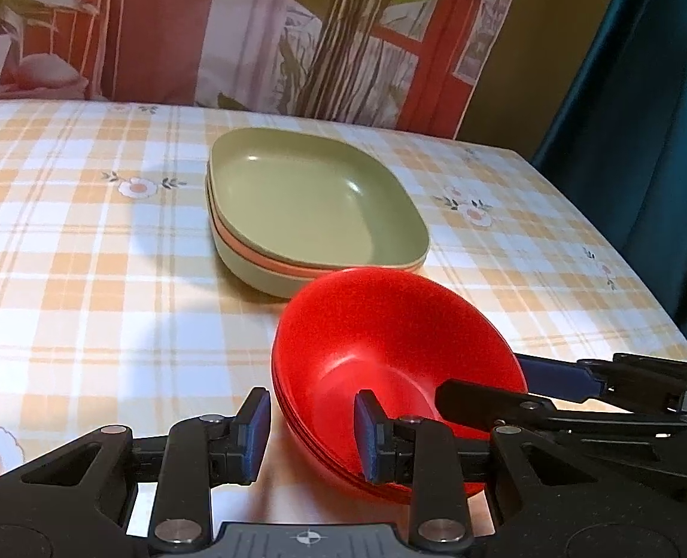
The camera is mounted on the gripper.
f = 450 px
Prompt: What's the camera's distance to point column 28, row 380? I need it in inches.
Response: 6.8 in

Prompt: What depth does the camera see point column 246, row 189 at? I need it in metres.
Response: 0.315 m

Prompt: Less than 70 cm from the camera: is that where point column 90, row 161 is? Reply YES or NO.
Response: YES

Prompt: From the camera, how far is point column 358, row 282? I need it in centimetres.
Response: 21.9 cm

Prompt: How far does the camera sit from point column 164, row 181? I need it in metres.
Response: 0.320 m

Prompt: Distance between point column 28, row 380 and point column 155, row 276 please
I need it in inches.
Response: 3.9 in

